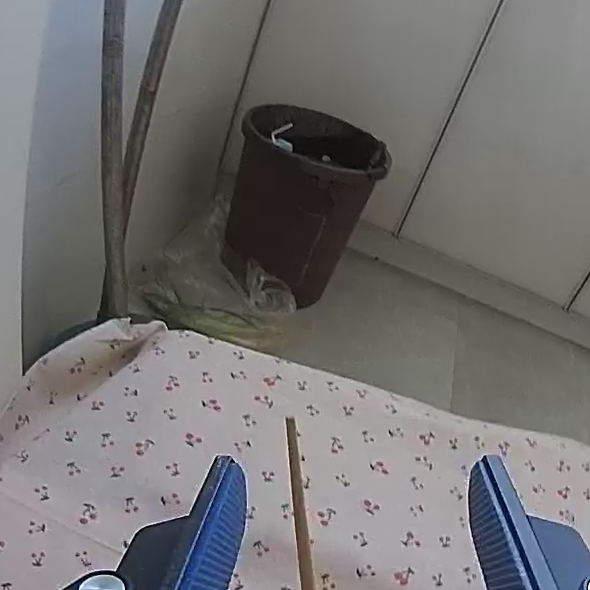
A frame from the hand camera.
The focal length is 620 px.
From the image, the width of the dark bin is estimated at twenty-one centimetres.
From where the picture was taken, the dark bin is about ninety-five centimetres away.
